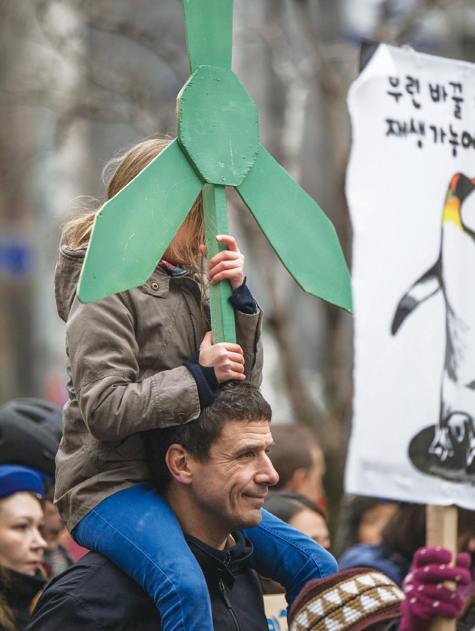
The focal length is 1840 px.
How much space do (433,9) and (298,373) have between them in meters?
3.68

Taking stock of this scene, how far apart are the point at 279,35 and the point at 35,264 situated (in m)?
15.3

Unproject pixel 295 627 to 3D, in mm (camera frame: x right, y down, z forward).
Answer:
(169, 915, 5398)

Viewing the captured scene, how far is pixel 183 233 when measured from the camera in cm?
549

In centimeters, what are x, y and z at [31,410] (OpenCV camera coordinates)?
(-91, 42, 812)

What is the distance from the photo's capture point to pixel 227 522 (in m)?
5.22

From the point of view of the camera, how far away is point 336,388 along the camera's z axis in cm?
1792

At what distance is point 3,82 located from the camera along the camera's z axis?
67.7ft

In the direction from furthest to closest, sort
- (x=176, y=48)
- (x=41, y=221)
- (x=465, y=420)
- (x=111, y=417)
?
(x=41, y=221) > (x=176, y=48) > (x=465, y=420) > (x=111, y=417)

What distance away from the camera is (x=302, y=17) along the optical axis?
16.7 metres

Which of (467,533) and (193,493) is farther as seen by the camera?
(467,533)

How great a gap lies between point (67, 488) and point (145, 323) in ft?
1.71

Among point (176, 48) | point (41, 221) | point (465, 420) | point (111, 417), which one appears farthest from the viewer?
point (41, 221)

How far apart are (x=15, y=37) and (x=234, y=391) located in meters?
22.0

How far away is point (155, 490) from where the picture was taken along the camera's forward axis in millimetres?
5344

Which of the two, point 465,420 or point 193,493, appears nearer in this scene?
point 193,493

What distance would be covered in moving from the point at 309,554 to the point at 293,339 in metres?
12.5

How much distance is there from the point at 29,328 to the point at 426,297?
28.5 meters

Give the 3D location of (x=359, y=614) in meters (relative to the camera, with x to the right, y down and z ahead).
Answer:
(0.36, 0.87, 5.39)

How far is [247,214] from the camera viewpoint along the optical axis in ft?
54.3

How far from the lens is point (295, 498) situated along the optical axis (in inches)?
320

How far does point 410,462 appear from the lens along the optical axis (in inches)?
274
